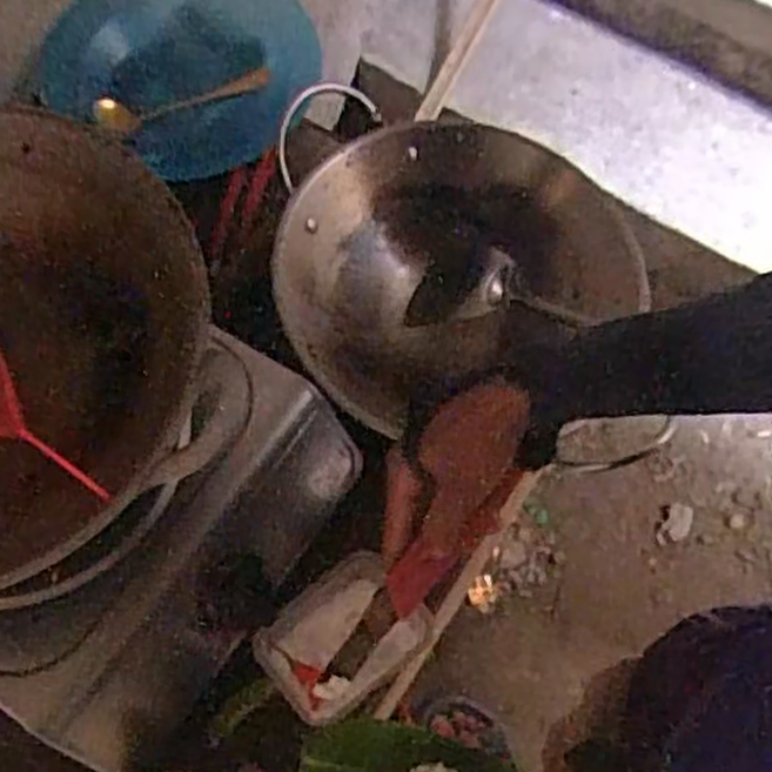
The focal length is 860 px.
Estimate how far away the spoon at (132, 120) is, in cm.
71.7
